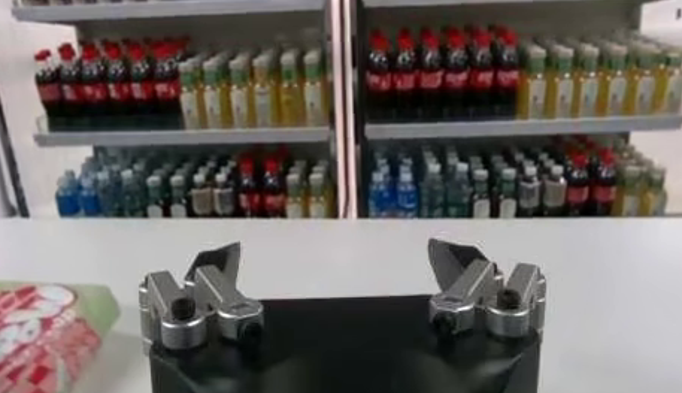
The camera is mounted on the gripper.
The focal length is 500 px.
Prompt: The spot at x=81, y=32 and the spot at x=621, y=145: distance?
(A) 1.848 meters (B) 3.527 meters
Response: A

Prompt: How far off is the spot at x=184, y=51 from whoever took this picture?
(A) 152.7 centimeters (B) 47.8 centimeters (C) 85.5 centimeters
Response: A

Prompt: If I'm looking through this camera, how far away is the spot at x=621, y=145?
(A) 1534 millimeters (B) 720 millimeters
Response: A

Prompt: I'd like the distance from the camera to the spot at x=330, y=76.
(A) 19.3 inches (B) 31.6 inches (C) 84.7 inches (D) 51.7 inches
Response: D

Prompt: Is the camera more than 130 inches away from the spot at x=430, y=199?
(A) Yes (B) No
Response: B

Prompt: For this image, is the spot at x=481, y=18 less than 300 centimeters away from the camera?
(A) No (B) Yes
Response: B

